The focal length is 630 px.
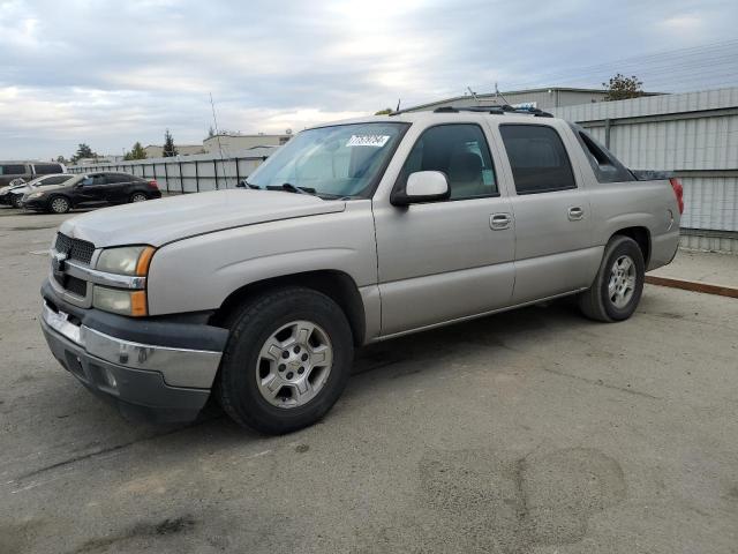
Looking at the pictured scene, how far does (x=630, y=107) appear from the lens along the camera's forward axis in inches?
390

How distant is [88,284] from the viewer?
3281mm

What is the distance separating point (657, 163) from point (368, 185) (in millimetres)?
7379

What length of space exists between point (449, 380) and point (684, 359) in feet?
6.18

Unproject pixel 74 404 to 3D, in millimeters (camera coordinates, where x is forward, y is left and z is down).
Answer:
(4113, 1928, 834)

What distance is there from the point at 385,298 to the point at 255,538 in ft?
5.48

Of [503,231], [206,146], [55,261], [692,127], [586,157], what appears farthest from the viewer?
[206,146]

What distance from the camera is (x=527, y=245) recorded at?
4660 millimetres

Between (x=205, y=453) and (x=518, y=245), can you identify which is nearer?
(x=205, y=453)

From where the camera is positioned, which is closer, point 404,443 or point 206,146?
point 404,443

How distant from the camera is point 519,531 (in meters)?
2.67

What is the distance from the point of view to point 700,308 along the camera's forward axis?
6352mm

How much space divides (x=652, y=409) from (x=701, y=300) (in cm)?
339

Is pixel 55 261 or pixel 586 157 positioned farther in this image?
pixel 586 157

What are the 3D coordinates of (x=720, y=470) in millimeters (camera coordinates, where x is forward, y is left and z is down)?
(3131, -1749, 962)

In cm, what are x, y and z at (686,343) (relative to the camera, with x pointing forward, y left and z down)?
(520, -263, 55)

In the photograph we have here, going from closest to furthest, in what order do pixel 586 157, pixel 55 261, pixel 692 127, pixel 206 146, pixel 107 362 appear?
pixel 107 362 → pixel 55 261 → pixel 586 157 → pixel 692 127 → pixel 206 146

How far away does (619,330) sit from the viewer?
5535 mm

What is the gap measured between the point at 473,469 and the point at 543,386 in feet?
4.25

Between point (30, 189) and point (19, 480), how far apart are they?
2431cm

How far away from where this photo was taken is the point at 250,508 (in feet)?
9.44

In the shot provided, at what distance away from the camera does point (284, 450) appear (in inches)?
134

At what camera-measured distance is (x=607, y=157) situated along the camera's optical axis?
5.55 meters
